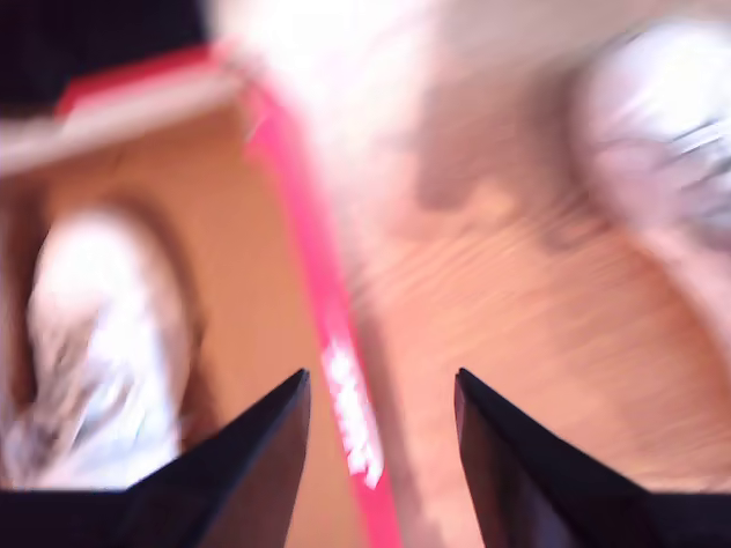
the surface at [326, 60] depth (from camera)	34 cm
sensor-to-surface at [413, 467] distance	34 cm
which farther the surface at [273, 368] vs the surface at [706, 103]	The surface at [273, 368]
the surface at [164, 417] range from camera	34 cm
